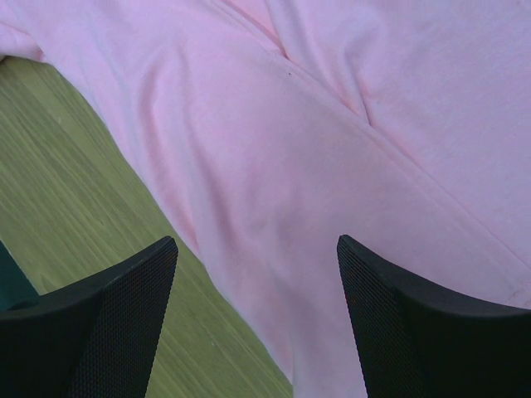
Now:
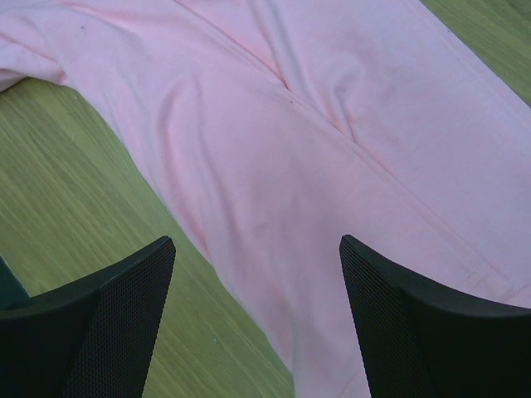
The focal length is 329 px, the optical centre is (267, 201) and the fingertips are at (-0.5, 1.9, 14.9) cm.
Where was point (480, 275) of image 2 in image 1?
[529, 294]
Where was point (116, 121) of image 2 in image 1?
[97, 102]
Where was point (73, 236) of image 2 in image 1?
[68, 228]
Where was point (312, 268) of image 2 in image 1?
[315, 274]
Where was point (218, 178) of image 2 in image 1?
[208, 168]
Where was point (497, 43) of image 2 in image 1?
out of view
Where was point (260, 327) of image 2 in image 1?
[258, 337]
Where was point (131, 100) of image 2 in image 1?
[110, 78]
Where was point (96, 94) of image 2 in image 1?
[75, 71]
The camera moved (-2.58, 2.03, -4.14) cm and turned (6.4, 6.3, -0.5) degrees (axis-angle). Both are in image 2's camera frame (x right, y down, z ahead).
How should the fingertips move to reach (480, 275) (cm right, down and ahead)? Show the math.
Same point in image 1: (529, 294)
Lens distortion: small
Corrected for the turn = (529, 294) rotated by (-6.4, -6.3, 0.5) degrees = (482, 328)
Disparity in y = 328 − 275 = 53 px
Pixels from centre = 328 − 201 = 127 px
Depth = (focal length × move down − pixels from centre × move ahead) ÷ disparity = (329 × 2.03 − 127 × (-4.14)) ÷ 53 = (667.87 − (-525.78)) ÷ 53 = 1193.65 ÷ 53 = 22.5 cm
Right of the camera ≈ 14.8 cm
Down from the camera ≈ 5.1 cm
From the fingertips = (right, down, depth) − fingertips = (14.8, 5.1, 22.5) − (-0.5, 1.9, 14.9) = (15.3, 3.2, 7.6) cm
Between the fingers? no
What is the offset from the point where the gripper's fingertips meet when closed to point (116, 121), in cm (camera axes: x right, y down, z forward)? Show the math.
Same point in image 1: (97, 102)
Lens distortion: small
Corrected for the turn = (97, 102) rotated by (-6.4, -6.3, 0.5) degrees = (55, 134)
Disparity in x = 55 − 116 = -61 px
Pixels from centre = 55 − 267 = -212 px
Depth = (focal length × move right − pixels from centre × move ahead) ÷ disparity = (329 × (-2.58) − (-212) × (-4.14)) ÷ (-61) = (-848.82 − 877.68) ÷ (-61) = -1726.5 ÷ (-61) = 28.3 cm
Right of the camera = (x − centre x) × depth ÷ focal length = (116 − 267) × 28.3 ÷ 329 = -13.0 cm
Down from the camera = (y − centre y) × depth ÷ focal length = (121 − 201) × 28.3 ÷ 329 = -6.9 cm
From the fingertips = (right, down, depth) − fingertips = (-13.0, -6.9, 28.3) − (-0.5, 1.9, 14.9) = (-12.5, -8.8, 13.4) cm
Between the fingers? no
